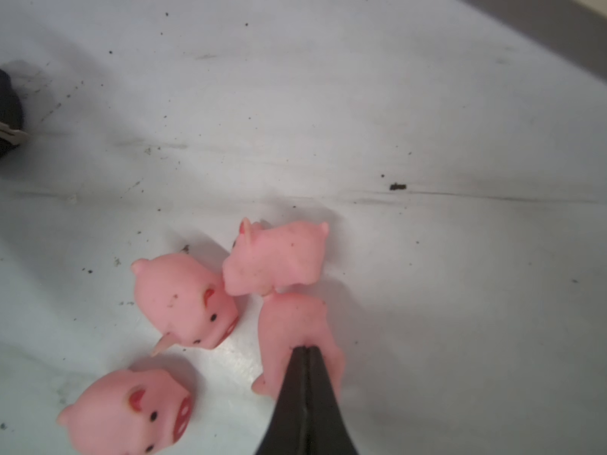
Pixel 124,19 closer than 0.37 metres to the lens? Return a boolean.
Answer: true
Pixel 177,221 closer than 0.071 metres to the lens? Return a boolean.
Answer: false
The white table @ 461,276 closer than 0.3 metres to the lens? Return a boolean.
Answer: true
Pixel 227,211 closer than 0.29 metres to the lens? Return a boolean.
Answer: true
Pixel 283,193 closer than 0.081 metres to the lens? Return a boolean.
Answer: false
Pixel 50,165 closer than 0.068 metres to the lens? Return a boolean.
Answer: false
